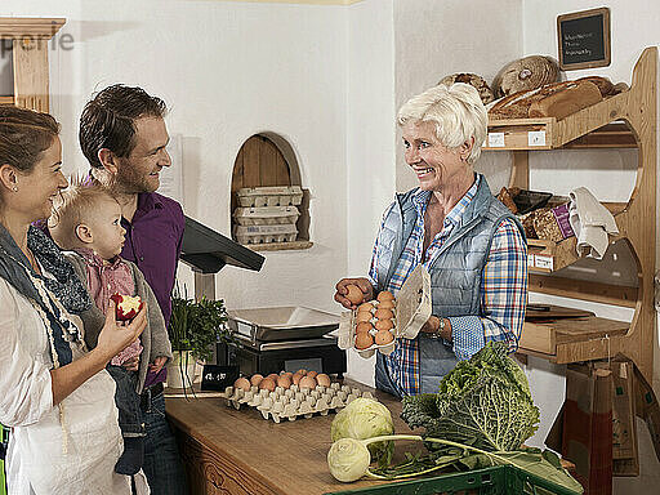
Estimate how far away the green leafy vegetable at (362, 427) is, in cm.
208.2
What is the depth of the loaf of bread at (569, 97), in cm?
349.6
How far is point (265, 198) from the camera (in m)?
4.496
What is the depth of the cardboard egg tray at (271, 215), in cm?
448.0
